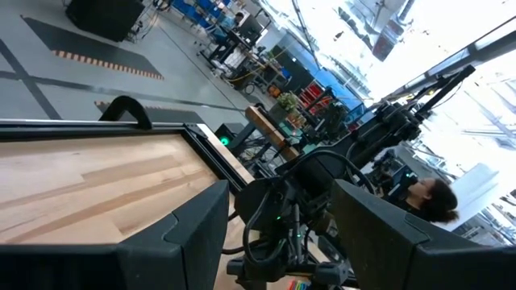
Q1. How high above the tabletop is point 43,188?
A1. 0.0 centimetres

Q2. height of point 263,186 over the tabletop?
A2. 18.7 centimetres

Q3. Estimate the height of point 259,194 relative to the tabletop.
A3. 17.7 centimetres

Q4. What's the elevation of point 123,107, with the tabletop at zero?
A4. 1.8 centimetres

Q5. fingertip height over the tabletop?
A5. 27.9 centimetres

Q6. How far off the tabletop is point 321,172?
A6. 24.4 centimetres

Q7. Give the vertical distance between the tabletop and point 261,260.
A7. 12.4 centimetres

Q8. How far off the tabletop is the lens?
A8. 31.5 centimetres

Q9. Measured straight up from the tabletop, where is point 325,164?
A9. 25.5 centimetres

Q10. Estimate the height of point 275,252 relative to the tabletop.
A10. 14.4 centimetres

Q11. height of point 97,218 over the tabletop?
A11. 0.0 centimetres

